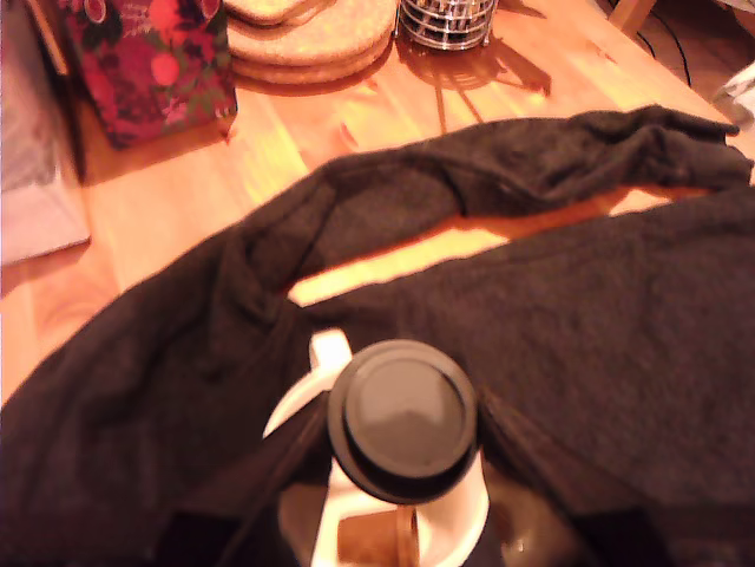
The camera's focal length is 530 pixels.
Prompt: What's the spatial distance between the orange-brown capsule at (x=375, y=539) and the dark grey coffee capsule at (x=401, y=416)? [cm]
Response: 14.0 cm.

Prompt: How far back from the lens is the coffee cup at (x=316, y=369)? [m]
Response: 0.221 m.

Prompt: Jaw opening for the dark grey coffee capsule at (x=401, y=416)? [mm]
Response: 31 mm.

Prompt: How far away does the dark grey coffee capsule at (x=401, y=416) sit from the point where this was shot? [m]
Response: 0.109 m.

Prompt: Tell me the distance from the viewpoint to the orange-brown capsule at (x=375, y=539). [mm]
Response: 224 mm.

